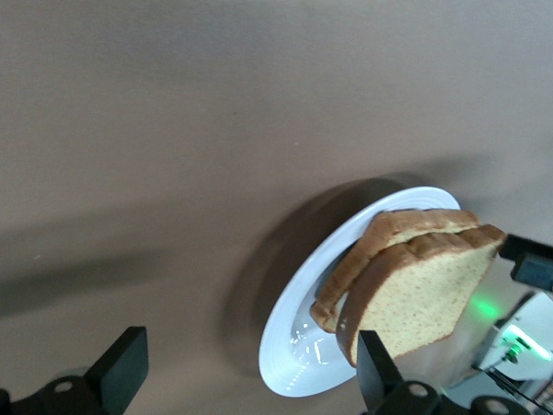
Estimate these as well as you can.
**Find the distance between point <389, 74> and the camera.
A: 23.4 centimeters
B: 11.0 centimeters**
A

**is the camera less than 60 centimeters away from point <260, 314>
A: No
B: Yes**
B

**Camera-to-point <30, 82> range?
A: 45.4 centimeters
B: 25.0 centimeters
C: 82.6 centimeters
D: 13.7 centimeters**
D

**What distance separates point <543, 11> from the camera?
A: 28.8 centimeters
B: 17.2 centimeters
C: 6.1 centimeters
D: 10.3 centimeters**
A

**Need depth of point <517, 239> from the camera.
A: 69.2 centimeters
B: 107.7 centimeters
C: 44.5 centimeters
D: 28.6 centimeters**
D

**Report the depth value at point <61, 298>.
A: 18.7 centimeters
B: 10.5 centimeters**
A

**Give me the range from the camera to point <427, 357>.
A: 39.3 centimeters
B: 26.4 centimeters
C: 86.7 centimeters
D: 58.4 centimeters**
D

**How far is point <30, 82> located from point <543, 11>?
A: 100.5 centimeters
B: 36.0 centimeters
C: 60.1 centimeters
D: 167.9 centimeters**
B

